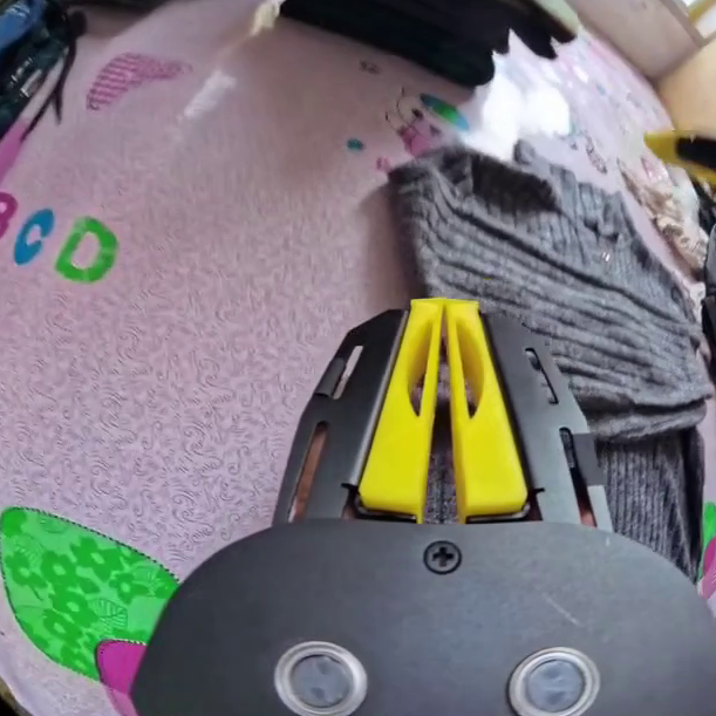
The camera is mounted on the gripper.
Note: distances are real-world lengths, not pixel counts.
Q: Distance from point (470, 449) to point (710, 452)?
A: 68.6 centimeters
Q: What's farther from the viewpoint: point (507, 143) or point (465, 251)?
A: point (507, 143)
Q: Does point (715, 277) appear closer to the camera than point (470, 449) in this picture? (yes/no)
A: no
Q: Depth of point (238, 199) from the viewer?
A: 22.6 centimeters
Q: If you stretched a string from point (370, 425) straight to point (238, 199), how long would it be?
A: 21.9 centimeters
